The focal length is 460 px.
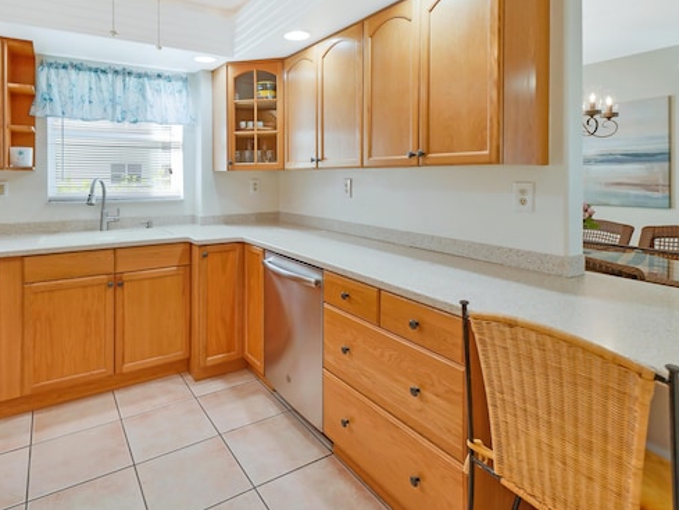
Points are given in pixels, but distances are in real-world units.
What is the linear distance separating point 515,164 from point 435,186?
0.62 m

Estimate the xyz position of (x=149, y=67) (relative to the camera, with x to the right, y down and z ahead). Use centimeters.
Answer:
(-132, -130, 302)

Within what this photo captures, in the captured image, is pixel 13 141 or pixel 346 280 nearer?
pixel 346 280

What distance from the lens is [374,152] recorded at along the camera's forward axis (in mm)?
2219

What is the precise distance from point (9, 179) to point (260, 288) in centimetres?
171

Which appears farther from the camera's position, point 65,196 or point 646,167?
point 646,167

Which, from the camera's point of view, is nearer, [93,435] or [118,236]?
[93,435]

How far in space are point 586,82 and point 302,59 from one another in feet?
10.1

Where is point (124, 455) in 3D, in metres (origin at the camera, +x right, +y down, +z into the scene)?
(-0.98, 0.91, 2.01)

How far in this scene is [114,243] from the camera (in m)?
2.45

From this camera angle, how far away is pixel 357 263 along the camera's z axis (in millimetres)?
2030

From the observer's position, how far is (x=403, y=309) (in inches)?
64.3

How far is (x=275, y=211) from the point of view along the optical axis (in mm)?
3617

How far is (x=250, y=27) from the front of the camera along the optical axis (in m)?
2.65

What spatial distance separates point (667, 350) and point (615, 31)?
10.8ft

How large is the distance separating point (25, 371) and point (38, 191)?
1.16m

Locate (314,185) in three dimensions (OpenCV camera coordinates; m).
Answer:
(-0.19, -0.49, 3.22)

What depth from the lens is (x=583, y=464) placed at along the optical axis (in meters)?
0.98

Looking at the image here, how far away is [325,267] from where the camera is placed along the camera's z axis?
2.04 meters

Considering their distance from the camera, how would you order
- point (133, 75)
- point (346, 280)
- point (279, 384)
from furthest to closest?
point (133, 75) → point (279, 384) → point (346, 280)

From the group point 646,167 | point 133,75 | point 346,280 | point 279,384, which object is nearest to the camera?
point 346,280

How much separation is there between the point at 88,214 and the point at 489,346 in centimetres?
277

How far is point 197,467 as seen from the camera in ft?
6.40
